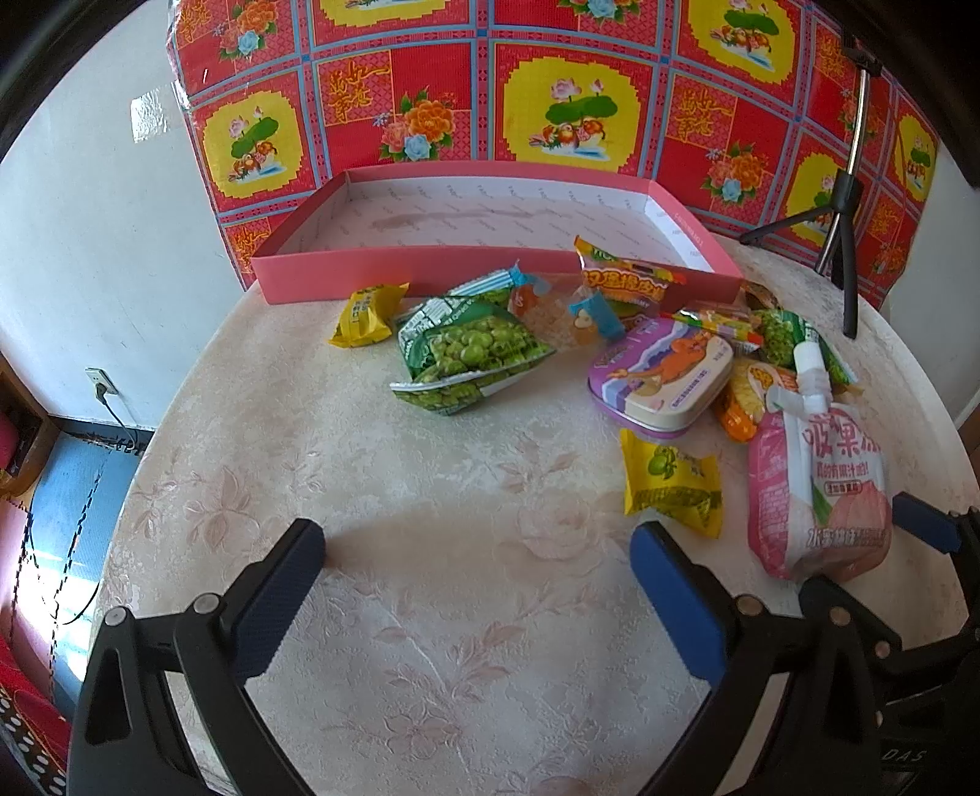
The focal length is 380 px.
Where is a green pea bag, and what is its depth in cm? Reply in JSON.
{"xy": [464, 349], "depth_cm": 13.2}
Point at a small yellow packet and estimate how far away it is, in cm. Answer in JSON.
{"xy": [672, 482], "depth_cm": 10.6}
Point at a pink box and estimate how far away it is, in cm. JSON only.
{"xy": [437, 225], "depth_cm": 24.6}
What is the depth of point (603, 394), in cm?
13.9
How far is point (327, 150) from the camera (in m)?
0.257
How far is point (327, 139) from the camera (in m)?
0.248
